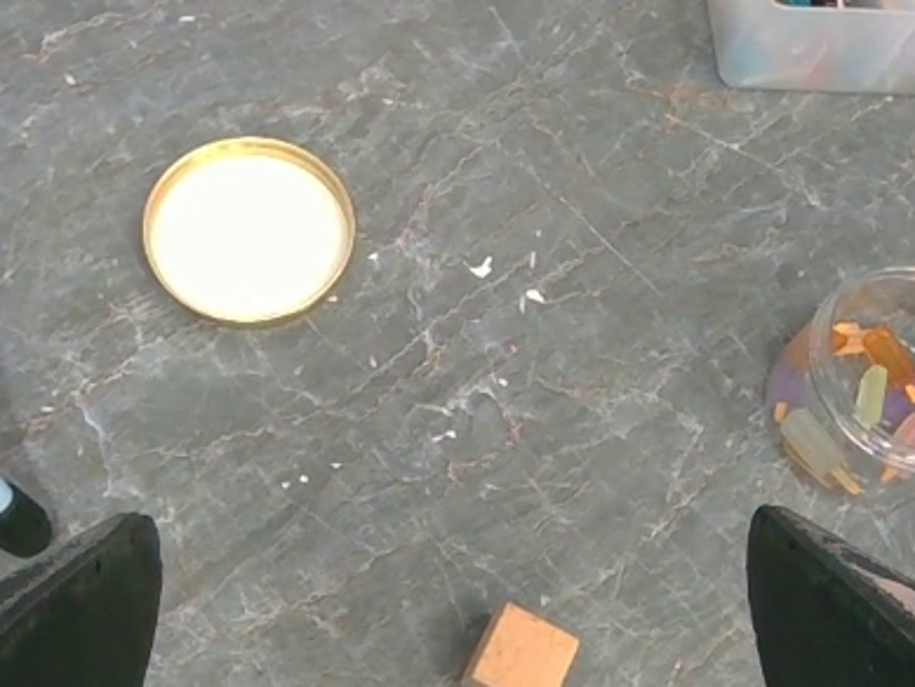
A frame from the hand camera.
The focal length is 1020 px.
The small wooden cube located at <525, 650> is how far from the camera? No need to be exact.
35 centimetres
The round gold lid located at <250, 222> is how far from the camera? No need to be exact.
43 centimetres
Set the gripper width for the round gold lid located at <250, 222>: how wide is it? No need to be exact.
9 centimetres
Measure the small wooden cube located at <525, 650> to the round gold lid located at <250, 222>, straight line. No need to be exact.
21 centimetres
